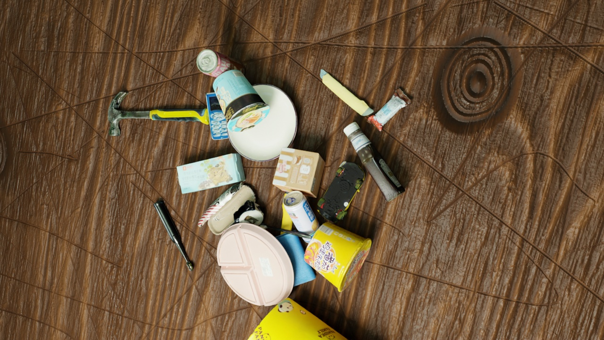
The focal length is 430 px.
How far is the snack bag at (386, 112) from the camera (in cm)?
99.2
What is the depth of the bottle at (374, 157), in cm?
98.3
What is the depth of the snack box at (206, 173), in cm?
113.3
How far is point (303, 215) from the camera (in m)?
0.990
